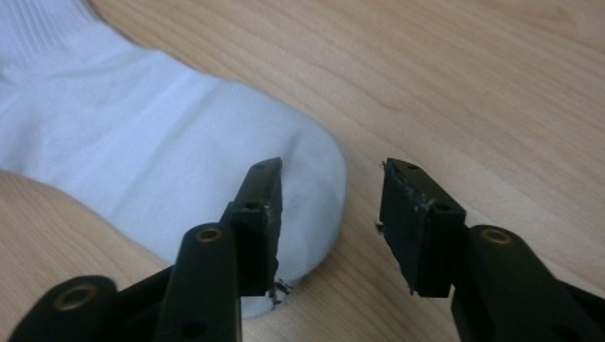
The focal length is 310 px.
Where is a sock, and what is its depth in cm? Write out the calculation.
Location: (137, 131)
Edge pixels: (114, 226), (194, 70)
Size in the image = sqrt((194 - 114)^2 + (226 - 70)^2) = 175 px
Actual size: about 8.5 cm
Distance from the camera = focal length * actual size / size in the image = 310 * 8.5 / 175 = 15.1 cm
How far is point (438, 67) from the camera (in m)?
0.155
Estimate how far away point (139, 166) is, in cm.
14.8
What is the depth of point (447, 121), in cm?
14.8
